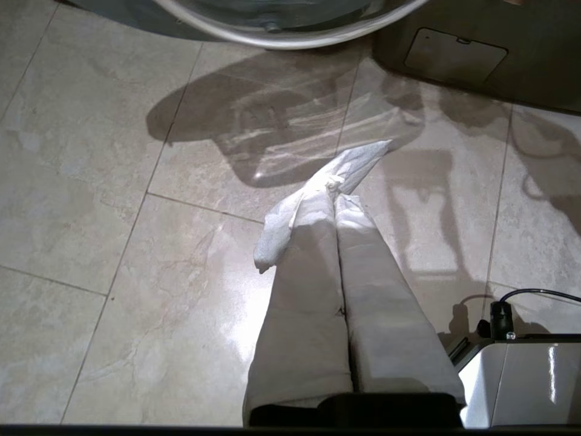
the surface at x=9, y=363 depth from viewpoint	69 centimeters.
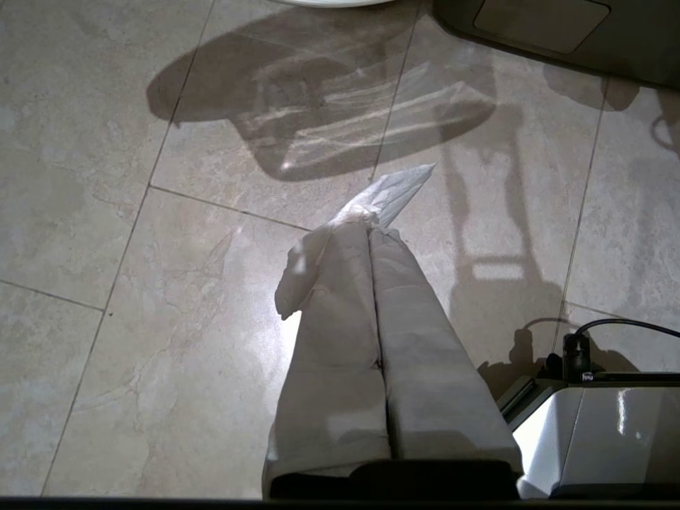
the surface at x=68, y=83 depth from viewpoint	74 centimeters.
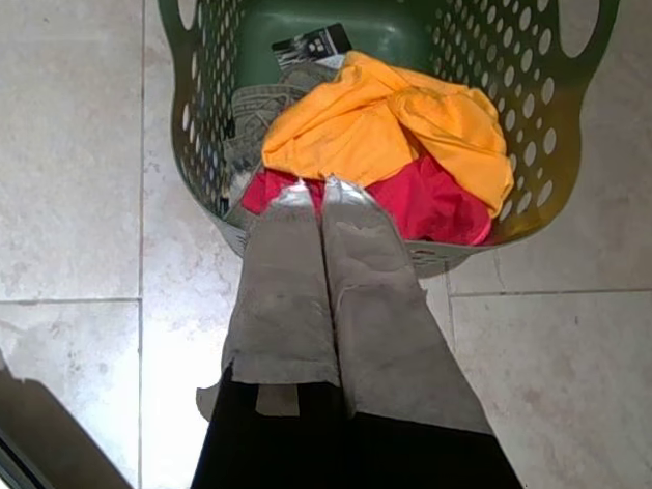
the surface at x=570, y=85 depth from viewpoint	48 centimeters.
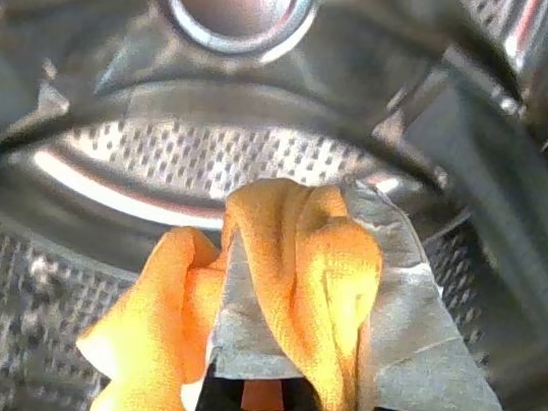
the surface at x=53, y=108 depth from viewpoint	56 centimeters.
